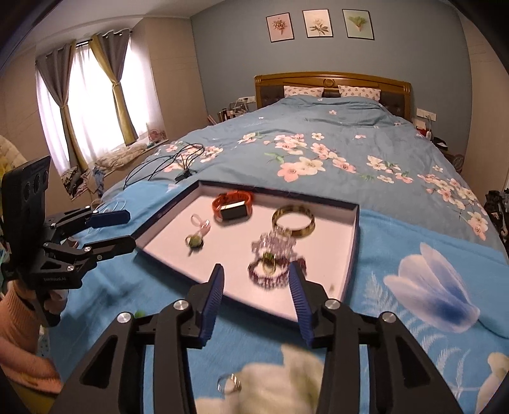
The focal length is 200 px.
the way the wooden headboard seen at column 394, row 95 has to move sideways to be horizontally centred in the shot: left.
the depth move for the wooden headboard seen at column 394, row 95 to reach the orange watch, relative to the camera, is closer
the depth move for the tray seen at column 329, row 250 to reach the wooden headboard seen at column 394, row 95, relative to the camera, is farther
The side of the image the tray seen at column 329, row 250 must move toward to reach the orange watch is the left.
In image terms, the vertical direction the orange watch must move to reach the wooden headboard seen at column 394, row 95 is up.
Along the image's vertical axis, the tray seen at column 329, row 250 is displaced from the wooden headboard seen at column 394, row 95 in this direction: down.
